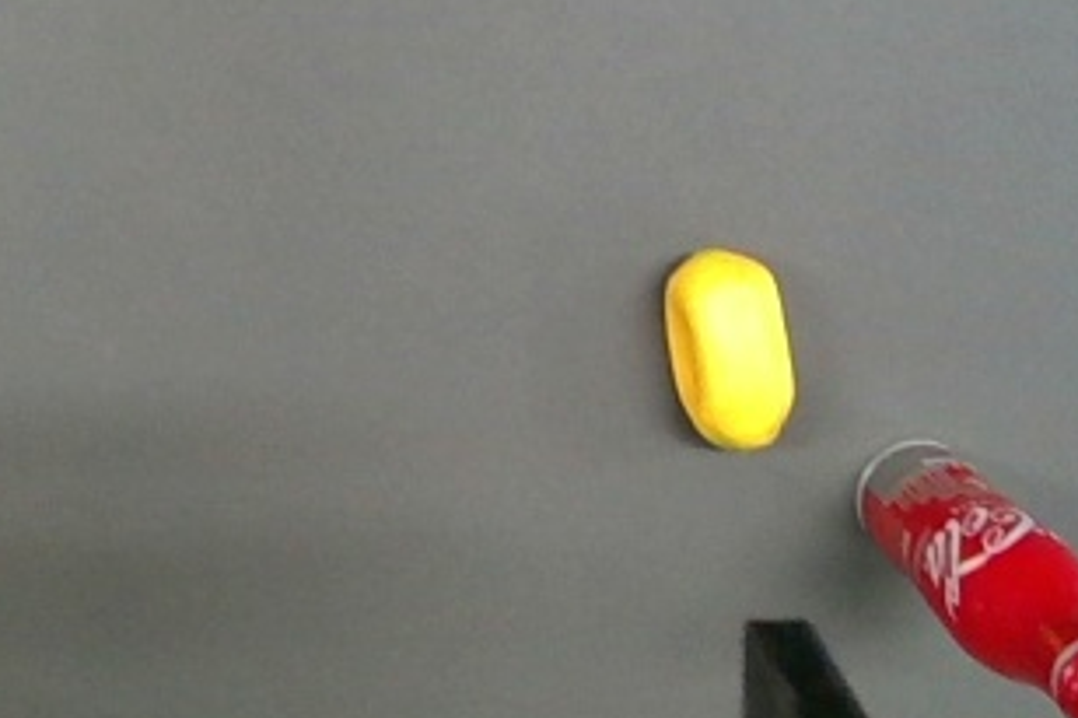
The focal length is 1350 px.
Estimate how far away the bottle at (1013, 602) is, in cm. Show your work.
True span ≈ 5.1 cm
Edge pixels: (966, 651), (1069, 547)
Apparent span = √((1069 − 966)² + (651 − 547)²) = 146 px
Distance from the camera = focal length × true span / apparent span = 1350 × 5.1 / 146 = 47.2 cm
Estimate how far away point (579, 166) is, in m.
0.56
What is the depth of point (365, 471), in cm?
57.6
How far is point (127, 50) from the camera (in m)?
0.56
